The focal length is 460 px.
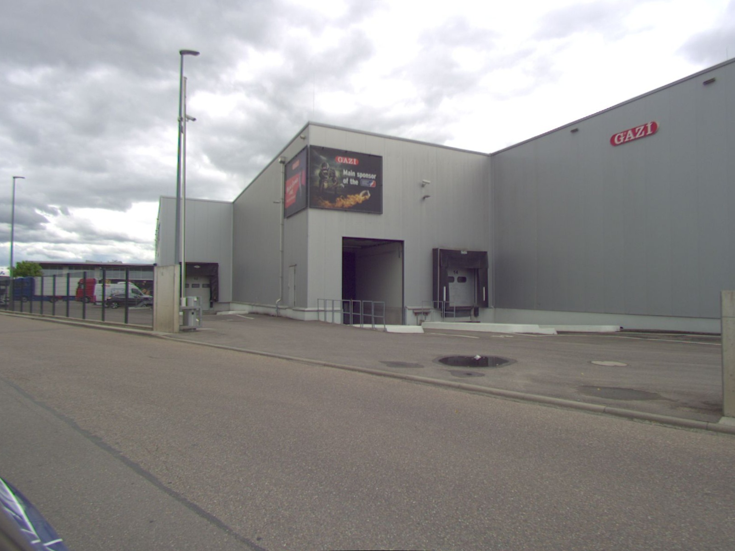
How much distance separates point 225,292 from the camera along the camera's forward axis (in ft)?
138

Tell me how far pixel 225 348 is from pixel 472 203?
62.3ft

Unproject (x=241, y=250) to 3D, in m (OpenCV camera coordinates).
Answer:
(-10.26, -2.03, 37.79)

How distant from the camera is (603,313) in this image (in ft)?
66.8

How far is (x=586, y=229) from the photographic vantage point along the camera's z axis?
21.2 meters

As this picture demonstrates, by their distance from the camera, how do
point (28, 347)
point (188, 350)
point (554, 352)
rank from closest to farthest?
point (554, 352) < point (188, 350) < point (28, 347)

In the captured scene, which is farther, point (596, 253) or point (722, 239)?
point (596, 253)

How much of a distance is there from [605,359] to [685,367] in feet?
4.90

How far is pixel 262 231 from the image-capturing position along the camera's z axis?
103ft

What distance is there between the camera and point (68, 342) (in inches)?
517

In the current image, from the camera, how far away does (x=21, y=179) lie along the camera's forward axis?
112 ft

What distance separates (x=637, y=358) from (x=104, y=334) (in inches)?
625

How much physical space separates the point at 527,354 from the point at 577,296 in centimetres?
1335

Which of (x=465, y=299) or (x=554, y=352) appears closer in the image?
(x=554, y=352)

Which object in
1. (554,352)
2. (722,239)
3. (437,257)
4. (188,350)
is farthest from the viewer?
(437,257)

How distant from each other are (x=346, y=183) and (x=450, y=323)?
27.8 ft

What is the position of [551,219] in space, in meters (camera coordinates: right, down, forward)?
(9.40, -2.77, 23.08)

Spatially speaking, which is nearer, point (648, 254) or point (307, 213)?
point (648, 254)

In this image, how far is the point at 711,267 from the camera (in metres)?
16.4

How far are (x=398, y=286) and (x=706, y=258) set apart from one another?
45.6 ft

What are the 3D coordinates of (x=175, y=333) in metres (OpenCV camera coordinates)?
(-5.97, 1.75, 14.42)

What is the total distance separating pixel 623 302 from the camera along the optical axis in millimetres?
19506

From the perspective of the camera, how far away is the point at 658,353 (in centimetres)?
1048
